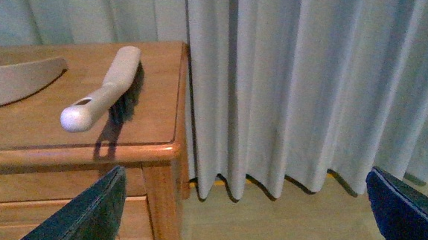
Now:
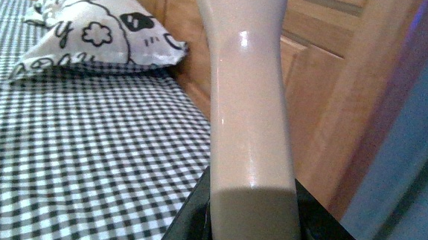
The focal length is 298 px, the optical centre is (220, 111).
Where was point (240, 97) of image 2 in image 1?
moved
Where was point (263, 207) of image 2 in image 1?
moved
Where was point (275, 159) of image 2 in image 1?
moved
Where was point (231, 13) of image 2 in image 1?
moved
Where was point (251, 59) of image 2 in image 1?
moved
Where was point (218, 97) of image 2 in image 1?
moved
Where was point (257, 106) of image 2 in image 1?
moved
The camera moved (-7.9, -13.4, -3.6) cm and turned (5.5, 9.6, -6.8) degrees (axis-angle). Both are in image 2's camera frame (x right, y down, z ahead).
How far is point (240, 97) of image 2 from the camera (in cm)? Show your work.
Match in image 1: it moved, so can't triangulate
Estimated depth ~ 8.5 cm
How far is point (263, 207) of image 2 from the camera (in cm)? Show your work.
Match in image 1: it moved, so can't triangulate
Estimated depth ~ 7.2 cm
